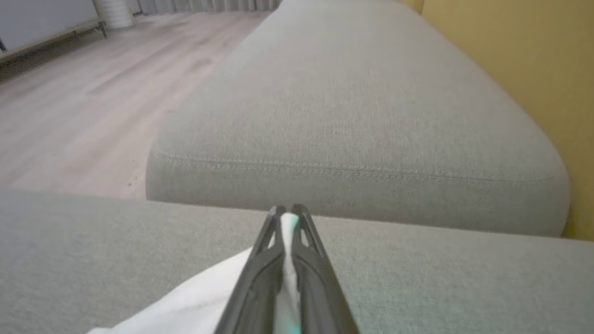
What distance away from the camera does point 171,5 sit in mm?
3115

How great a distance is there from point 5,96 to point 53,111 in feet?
1.665

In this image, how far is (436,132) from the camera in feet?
1.095

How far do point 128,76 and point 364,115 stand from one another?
5.380 feet

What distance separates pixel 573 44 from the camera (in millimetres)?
373

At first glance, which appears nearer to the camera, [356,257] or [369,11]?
[356,257]

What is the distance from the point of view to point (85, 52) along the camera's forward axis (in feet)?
6.530

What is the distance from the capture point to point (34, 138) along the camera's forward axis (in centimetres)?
100.8

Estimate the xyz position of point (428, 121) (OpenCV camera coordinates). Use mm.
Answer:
(163, -56, 348)

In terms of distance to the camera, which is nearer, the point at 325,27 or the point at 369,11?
the point at 325,27

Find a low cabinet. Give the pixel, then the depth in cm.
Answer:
(1, 17), 148.8 cm

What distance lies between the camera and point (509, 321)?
0.442 ft

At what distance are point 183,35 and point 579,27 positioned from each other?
8.170 ft

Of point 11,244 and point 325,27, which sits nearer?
point 11,244

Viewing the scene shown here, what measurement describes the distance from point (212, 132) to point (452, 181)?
0.958 feet

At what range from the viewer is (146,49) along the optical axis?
6.488 ft

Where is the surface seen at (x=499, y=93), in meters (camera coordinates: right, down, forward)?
(0.314, -0.114, 0.434)

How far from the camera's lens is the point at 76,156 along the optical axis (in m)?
0.906
